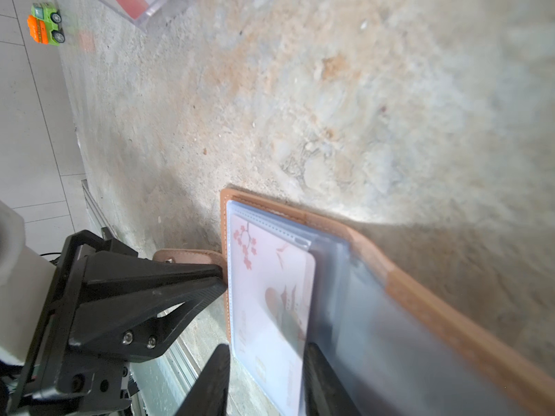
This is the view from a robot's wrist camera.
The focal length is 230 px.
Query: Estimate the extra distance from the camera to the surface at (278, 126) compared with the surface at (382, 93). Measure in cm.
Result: Roughly 2.9 cm farther from the camera.
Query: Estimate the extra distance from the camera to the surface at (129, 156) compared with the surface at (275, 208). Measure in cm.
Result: Roughly 14.2 cm farther from the camera.
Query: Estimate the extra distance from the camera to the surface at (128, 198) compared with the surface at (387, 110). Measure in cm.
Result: Roughly 22.3 cm farther from the camera.
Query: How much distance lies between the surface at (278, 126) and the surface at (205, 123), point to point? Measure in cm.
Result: I'd say 5.7 cm.
